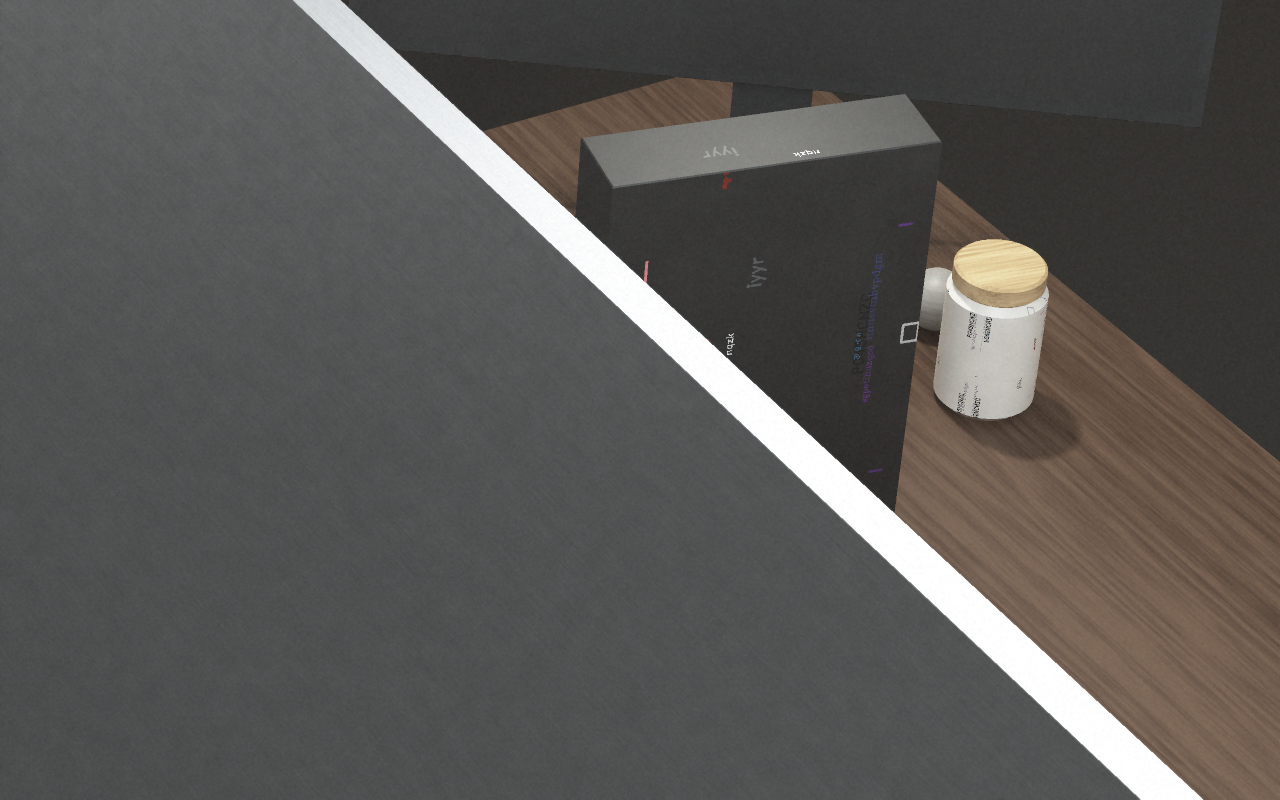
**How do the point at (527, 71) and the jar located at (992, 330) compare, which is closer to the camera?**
jar located at (992, 330)

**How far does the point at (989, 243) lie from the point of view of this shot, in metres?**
2.66

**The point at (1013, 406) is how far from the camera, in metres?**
2.67

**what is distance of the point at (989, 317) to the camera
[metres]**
2.62

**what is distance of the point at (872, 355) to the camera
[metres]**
2.49

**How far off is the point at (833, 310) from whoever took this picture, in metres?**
2.45

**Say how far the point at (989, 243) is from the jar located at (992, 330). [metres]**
0.06

